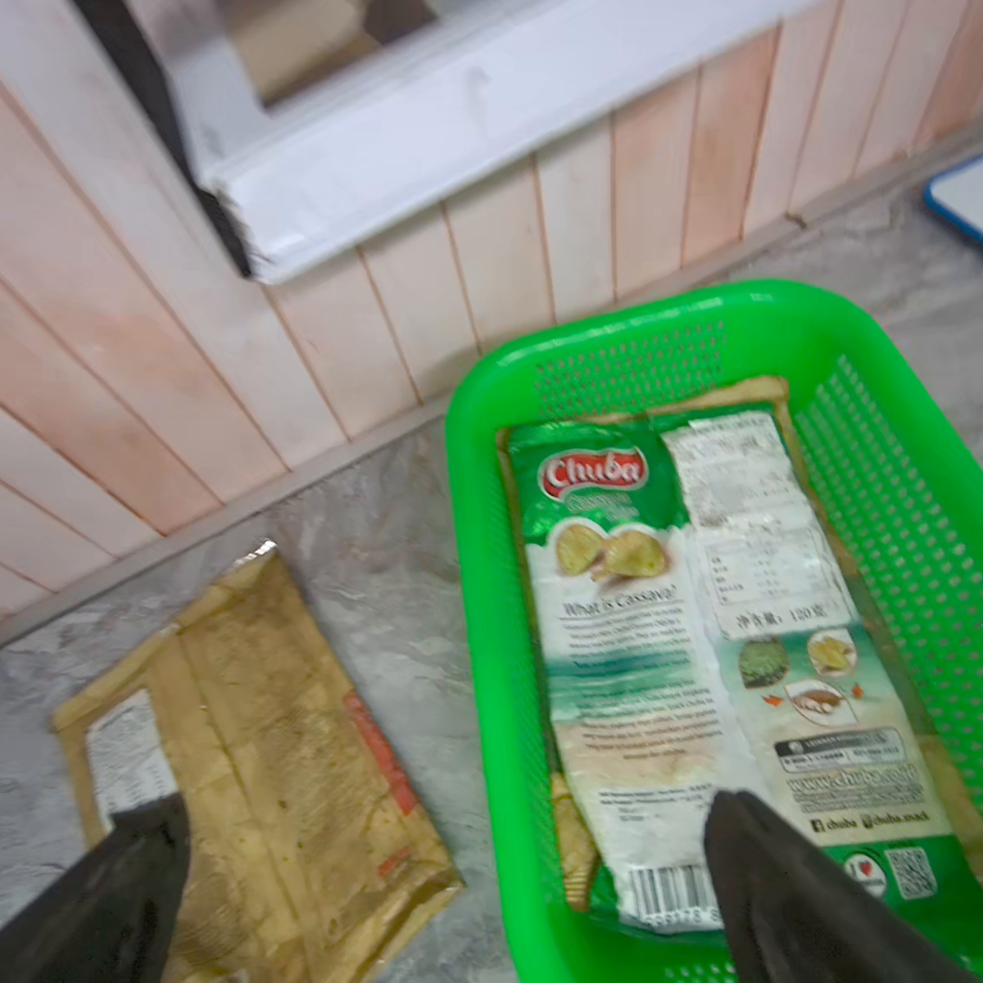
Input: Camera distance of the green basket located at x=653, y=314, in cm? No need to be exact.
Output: The camera is 36 cm from the green basket located at x=653, y=314.
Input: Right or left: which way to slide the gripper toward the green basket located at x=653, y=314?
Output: Going by the photo, right.
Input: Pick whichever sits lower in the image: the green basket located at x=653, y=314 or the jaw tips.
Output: In the image, the jaw tips appear lower than the green basket located at x=653, y=314.
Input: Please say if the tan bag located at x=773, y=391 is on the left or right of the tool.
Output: Easy: right.
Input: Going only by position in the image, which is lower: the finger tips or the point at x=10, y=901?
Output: In the image, the point at x=10, y=901 appears lower than the finger tips.
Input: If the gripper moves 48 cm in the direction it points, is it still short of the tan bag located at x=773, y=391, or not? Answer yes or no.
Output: no
